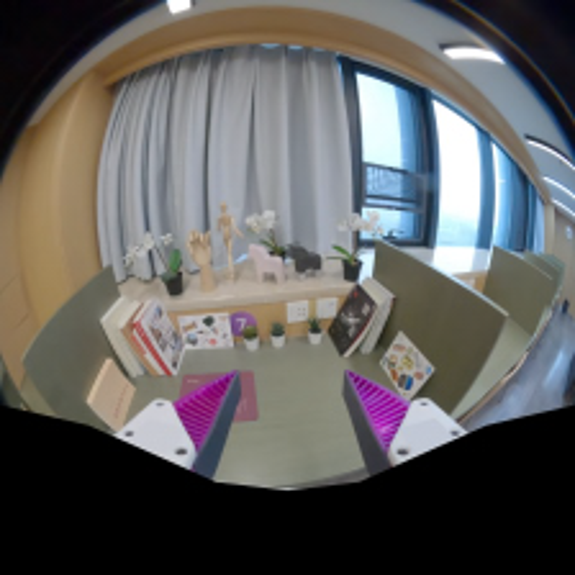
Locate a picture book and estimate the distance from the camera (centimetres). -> (355,317), 81 cm
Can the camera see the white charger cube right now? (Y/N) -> N.
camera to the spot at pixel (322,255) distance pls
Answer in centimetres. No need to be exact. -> 120 cm.
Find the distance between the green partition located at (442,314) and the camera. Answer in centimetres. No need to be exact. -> 50 cm.
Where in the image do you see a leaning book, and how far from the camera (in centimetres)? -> (134,329), 62 cm
